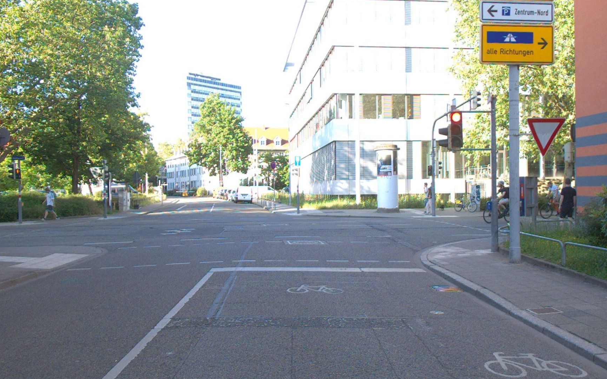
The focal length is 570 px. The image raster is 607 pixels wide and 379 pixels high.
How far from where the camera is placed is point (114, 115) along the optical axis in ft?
126

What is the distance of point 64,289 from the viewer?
9.94 m

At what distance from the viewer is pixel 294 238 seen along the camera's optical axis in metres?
17.7

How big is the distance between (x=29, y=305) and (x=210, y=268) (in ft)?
12.3

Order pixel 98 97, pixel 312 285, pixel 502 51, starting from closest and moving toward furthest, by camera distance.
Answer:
pixel 312 285 < pixel 502 51 < pixel 98 97

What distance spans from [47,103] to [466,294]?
32404 mm

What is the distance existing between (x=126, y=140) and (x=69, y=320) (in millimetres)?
40092

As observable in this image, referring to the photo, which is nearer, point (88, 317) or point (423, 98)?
point (88, 317)

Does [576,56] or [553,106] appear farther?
[553,106]

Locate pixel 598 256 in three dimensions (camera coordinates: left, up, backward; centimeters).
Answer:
(-503, -108, -955)

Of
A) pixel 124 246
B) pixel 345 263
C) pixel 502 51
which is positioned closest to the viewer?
pixel 502 51

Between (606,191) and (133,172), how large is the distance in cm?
5378

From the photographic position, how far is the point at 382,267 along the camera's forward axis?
11562 mm

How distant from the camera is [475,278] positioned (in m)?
9.82

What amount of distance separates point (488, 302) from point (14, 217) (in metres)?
31.2

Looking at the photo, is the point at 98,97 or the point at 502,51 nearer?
the point at 502,51

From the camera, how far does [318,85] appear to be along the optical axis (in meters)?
57.5

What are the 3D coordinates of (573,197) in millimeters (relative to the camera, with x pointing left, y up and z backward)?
(-8837, -253, -18376)

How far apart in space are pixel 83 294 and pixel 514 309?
6542mm

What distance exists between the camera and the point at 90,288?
386 inches

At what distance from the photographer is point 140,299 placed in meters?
8.38

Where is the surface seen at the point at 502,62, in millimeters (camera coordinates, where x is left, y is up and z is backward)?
(-3938, 2395, -11118)

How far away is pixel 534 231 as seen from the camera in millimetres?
13359
